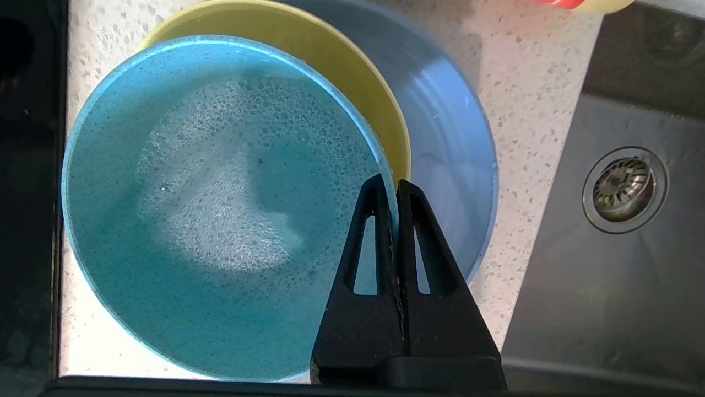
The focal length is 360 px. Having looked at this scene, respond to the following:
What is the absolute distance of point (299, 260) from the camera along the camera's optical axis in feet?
0.619

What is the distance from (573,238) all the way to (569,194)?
0.066 m

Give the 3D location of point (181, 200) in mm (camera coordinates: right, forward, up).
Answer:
(-90, 187, 2)

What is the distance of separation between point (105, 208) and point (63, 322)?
10.3 centimetres

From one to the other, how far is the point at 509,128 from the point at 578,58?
0.060 metres

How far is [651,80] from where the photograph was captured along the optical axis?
389 mm

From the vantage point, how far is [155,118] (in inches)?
6.74

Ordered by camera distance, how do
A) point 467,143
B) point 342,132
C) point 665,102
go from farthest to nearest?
1. point 665,102
2. point 467,143
3. point 342,132

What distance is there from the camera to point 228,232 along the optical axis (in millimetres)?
193

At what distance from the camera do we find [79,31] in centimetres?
18.2

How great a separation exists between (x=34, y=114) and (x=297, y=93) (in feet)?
0.472

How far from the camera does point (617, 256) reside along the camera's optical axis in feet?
1.700

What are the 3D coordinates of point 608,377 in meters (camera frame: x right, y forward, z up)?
(0.379, 0.540, -0.261)

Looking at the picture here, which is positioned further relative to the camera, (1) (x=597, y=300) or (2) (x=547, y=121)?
(1) (x=597, y=300)

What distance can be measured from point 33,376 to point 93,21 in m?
0.211

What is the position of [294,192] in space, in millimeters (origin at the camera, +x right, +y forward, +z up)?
(-31, 186, 6)

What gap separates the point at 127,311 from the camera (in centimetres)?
16.4

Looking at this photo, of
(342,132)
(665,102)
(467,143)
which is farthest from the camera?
(665,102)

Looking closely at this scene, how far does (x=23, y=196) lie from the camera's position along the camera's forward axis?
195mm

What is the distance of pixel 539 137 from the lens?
0.227 m

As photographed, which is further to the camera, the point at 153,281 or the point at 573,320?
the point at 573,320

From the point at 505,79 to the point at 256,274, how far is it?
0.183m

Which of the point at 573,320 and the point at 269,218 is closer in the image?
the point at 269,218
